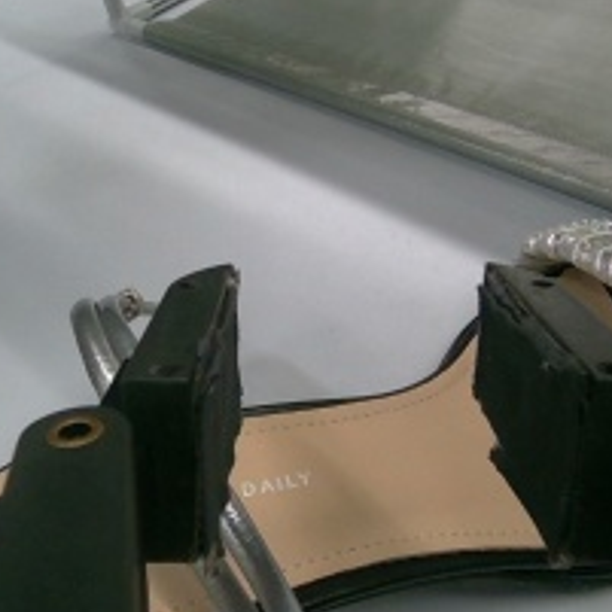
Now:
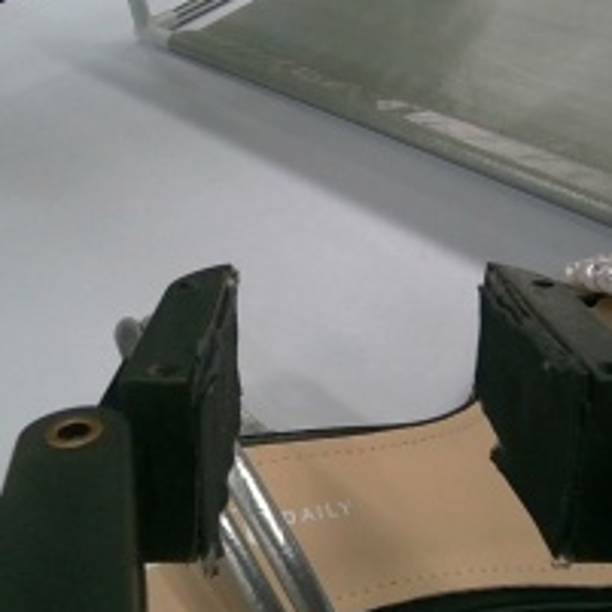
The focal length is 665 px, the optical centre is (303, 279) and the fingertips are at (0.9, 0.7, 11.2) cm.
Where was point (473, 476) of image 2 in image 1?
[435, 444]
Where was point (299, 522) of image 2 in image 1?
[259, 493]
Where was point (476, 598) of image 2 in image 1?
[435, 562]
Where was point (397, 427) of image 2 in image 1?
[363, 399]
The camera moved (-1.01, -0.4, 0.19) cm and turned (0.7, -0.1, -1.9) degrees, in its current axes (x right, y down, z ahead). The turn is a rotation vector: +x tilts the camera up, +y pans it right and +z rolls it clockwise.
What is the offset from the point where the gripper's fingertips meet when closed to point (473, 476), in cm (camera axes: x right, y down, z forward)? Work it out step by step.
In image 1: (435, 444)
Lens distortion: small
Corrected for the turn = (435, 444) rotated by (-0.7, 0.1, 1.9) degrees = (431, 457)
Parallax in x = 431 - 473 = -42 px
Pixels from centre = 431 - 303 = 128 px
Depth = (focal length * move right - pixels from centre * move ahead) / parallax = (665 * (-1.01) - 128 * 0.19) / (-42) = (-671.65 - 24.32) / (-42) = -695.97 / (-42) = 16.6 cm
Right of the camera = (x - centre x) * depth / focal length = (473 - 303) * 16.6 / 665 = 4.2 cm
Down from the camera = (y - centre y) * depth / focal length = (476 - 279) * 16.6 / 665 = 4.9 cm
Offset = (right, down, depth) - fingertips = (4.2, 4.9, 16.6) - (0.9, 0.7, 11.2) = (3.3, 4.2, 5.4) cm
Would the fingertips close on that exact spot? no
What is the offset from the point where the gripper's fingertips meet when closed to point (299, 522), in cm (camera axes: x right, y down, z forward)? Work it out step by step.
In image 1: (259, 493)
Lens distortion: small
Corrected for the turn = (259, 493) rotated by (-0.7, 0.1, 1.9) degrees = (253, 500)
Parallax in x = 253 - 299 = -46 px
Pixels from centre = 253 - 303 = -50 px
Depth = (focal length * move right - pixels from centre * move ahead) / parallax = (665 * (-1.01) - (-50) * 0.19) / (-46) = (-671.65 - (-9.5)) / (-46) = -662.15 / (-46) = 14.4 cm
Right of the camera = (x - centre x) * depth / focal length = (299 - 303) * 14.4 / 665 = -0.1 cm
Down from the camera = (y - centre y) * depth / focal length = (522 - 279) * 14.4 / 665 = 5.3 cm
Offset = (right, down, depth) - fingertips = (-0.1, 5.3, 14.4) - (0.9, 0.7, 11.2) = (-1.0, 4.6, 3.2) cm
Would the fingertips close on that exact spot? no
